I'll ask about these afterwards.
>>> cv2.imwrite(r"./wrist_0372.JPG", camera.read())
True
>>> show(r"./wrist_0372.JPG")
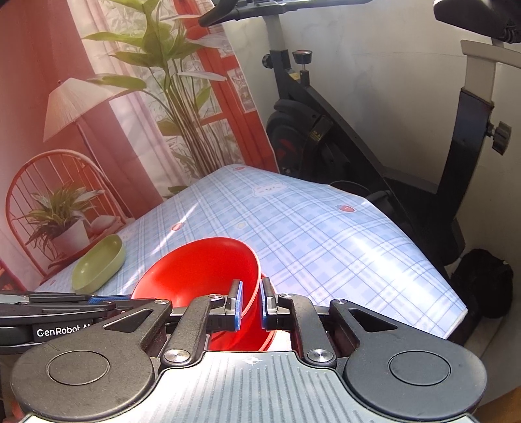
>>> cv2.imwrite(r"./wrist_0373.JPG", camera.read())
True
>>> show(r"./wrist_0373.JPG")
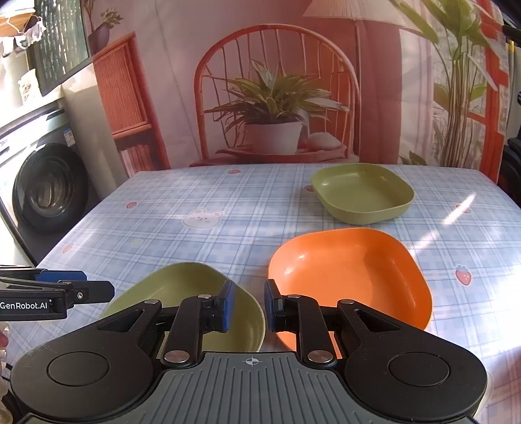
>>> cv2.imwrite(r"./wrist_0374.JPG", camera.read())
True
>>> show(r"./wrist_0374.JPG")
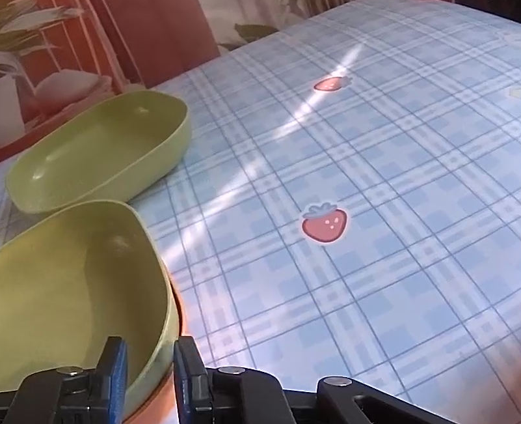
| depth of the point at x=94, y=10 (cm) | 55.6 |
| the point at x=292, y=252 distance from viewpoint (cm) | 25.4 |
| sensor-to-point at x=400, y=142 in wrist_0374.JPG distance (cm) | 29.8 |
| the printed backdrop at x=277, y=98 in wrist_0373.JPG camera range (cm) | 52.9 |
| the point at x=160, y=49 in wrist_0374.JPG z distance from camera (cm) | 61.8 |
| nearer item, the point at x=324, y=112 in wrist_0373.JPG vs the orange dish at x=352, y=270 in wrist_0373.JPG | orange dish at x=352, y=270 in wrist_0373.JPG |
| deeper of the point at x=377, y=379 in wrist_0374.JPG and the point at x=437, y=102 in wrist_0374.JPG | point at x=437, y=102 in wrist_0374.JPG |
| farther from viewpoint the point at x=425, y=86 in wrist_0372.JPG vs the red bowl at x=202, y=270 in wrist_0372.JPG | point at x=425, y=86 in wrist_0372.JPG |
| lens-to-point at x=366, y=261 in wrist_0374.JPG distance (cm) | 23.3 |
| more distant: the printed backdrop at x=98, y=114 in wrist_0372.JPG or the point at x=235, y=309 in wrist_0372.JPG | printed backdrop at x=98, y=114 in wrist_0372.JPG |
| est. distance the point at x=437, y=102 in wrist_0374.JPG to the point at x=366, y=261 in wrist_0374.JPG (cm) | 15.0 |
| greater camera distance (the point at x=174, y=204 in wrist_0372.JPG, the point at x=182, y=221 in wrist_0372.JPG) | point at x=174, y=204 in wrist_0372.JPG |
